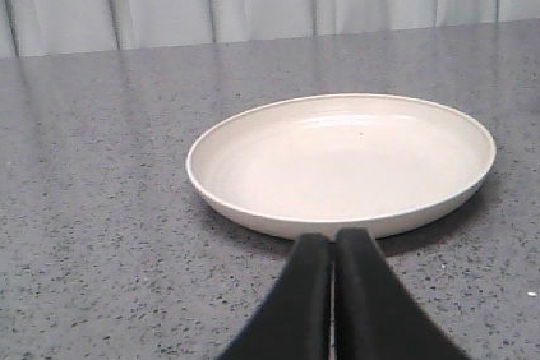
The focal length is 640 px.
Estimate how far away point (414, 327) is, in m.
0.085
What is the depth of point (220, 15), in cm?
81.4
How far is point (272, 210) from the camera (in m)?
0.382
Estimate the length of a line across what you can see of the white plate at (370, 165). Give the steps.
Physical size ~ 18.3 cm
Opposite edges: (185, 168), (493, 164)
Apparent size = sqrt((493 - 185)**2 + (168 - 164)**2) = 308 px
